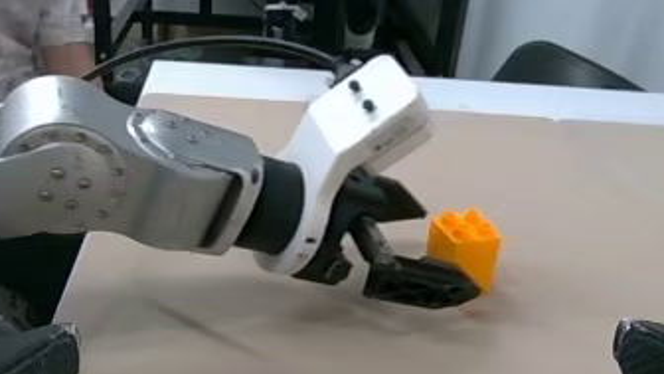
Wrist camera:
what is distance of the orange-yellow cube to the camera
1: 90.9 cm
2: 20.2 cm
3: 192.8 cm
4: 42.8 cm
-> 4
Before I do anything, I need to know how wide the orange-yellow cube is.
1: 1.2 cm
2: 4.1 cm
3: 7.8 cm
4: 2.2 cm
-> 2
